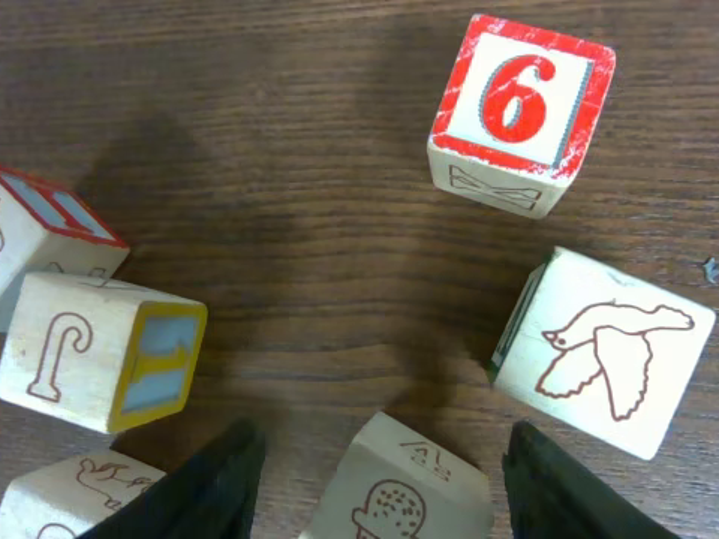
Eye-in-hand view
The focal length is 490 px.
The estimated depth of point (x=220, y=469) from the camera is 7.4 cm.
The range from the camera to point (x=35, y=315) is 11.1 cm.
Point (x=241, y=472) has a depth from the camera of 8.4 cm.
